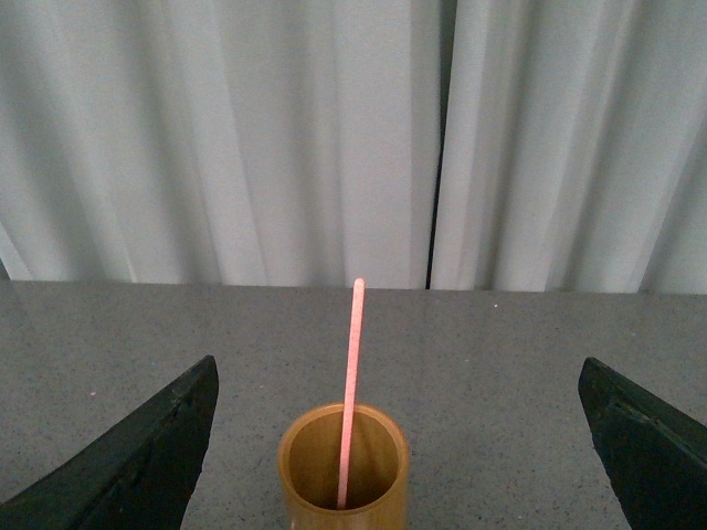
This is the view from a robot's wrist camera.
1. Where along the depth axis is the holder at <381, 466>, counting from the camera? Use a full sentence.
The image puts the holder at <381, 466> at a depth of 29.5 cm.
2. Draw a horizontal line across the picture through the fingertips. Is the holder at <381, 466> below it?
Yes.
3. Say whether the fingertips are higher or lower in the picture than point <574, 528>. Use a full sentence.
The fingertips are higher in the picture.
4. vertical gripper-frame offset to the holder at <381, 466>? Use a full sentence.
Viewed through the wrist-mounted camera, the holder at <381, 466> is displaced vertically from the gripper's boresight by 19.3 cm down.
